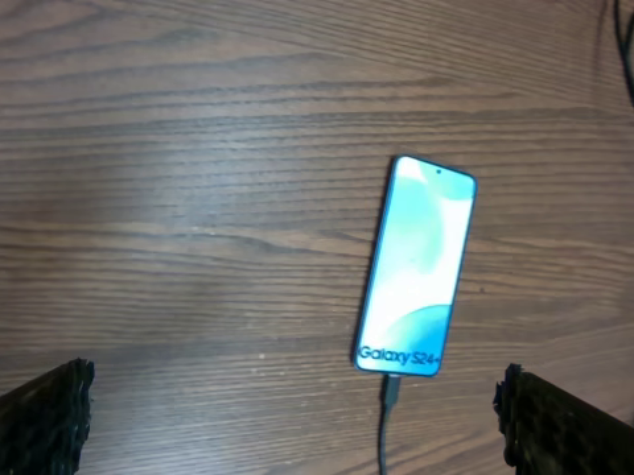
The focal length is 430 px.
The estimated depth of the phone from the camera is 0.31 m.
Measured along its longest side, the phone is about 0.16 m.
